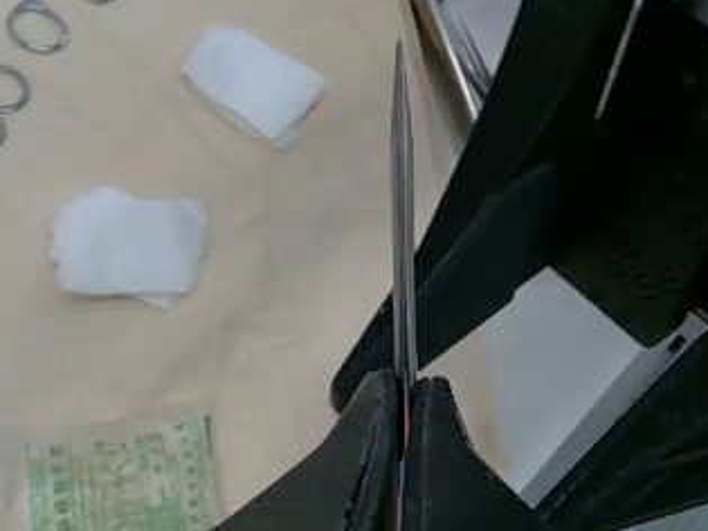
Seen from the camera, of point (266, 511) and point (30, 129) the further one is point (30, 129).
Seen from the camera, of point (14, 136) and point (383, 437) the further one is point (14, 136).
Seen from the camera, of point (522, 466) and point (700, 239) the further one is point (522, 466).
